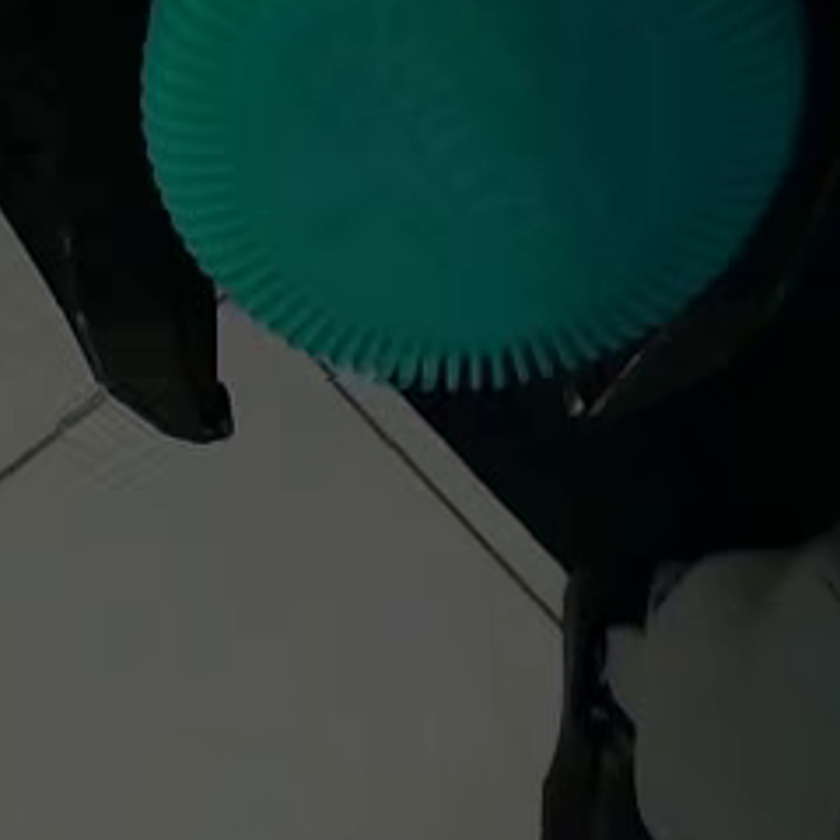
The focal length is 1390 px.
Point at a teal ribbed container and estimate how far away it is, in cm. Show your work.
Location: (470, 75)
Endpoints: (148, 47), (799, 47)
Apparent size = 799 - 148 = 651 px
Real size ~ 3.0 cm
Depth = focal length * real size / apparent size = 1390 * 3.0 / 651 = 6.4 cm
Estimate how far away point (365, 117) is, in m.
0.07
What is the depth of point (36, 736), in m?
0.65
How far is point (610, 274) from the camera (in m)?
0.07
